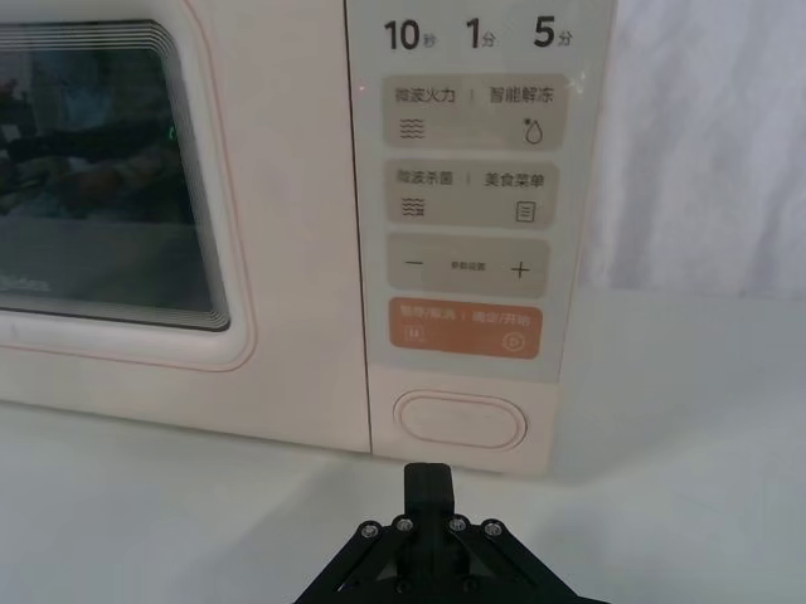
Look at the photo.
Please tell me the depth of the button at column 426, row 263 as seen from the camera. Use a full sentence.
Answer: Measured from the camera, the button at column 426, row 263 is 0.185 m away.
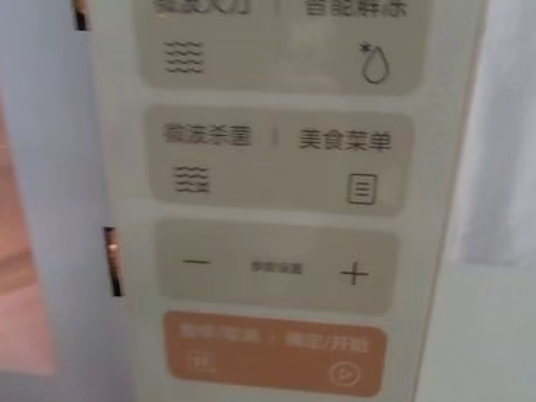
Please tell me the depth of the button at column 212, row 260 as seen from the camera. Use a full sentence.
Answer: Measured from the camera, the button at column 212, row 260 is 0.136 m away.
